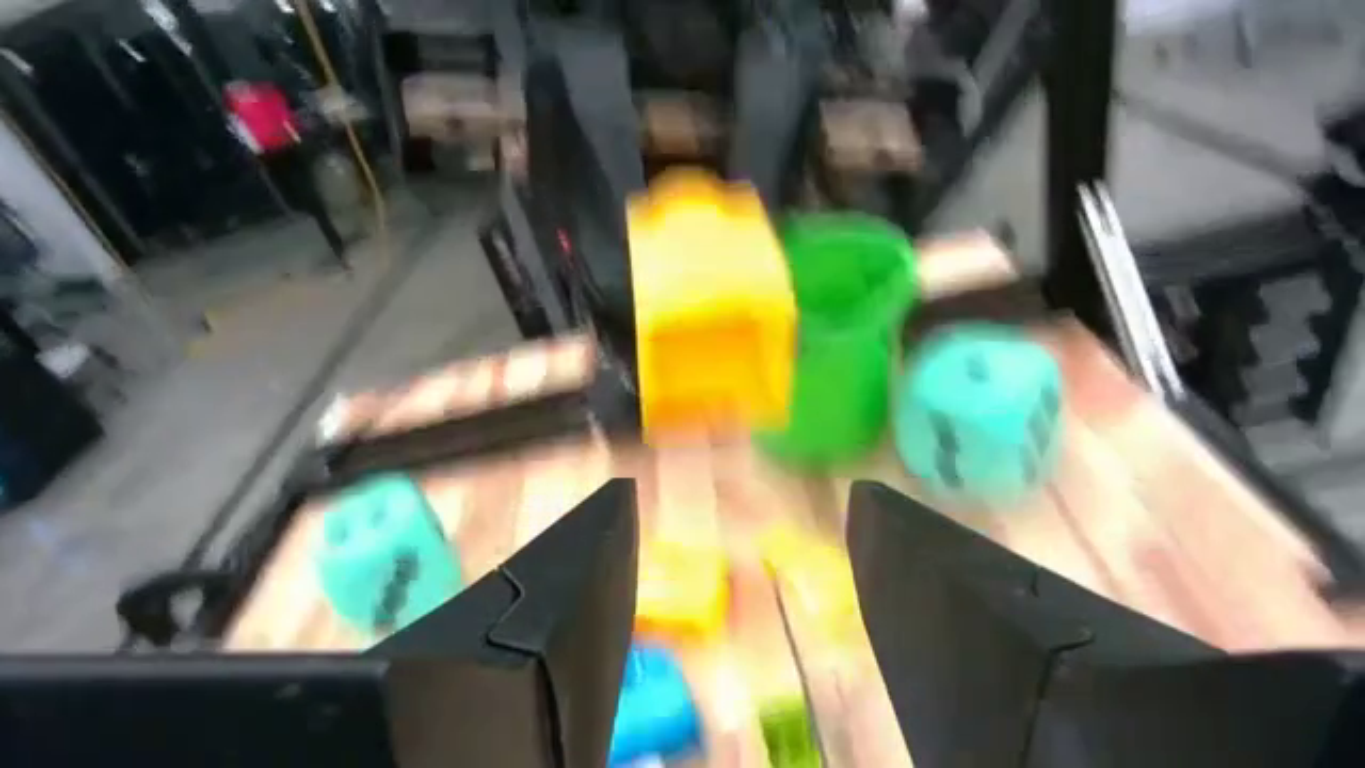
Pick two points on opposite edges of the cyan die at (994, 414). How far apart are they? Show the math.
Real size ≈ 9.5 cm
Edge pixels: (899, 402), (1055, 422)
Size in the image = √((1055 - 899)² + (422 - 402)²) = 157 px
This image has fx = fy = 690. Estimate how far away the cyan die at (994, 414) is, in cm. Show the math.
Depth = focal length · real size / size in the image = 690 · 9.5 / 157 = 41.8 cm
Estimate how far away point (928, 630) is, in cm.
7.7
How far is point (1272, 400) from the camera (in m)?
0.615
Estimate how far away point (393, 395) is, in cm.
79.2
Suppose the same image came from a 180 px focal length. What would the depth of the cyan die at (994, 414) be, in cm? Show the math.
Depth = focal length · real size / size in the image = 180 · 9.5 / 157 = 10.9 cm
